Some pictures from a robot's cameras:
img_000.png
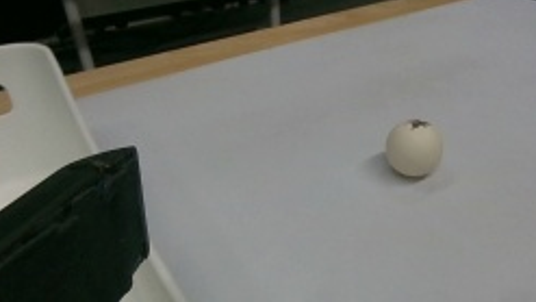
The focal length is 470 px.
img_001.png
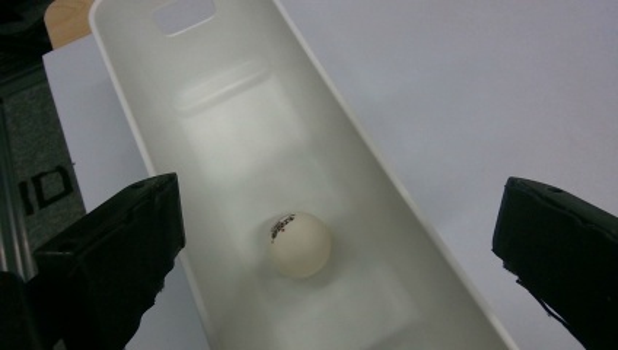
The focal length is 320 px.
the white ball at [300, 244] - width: 3.8 centimeters
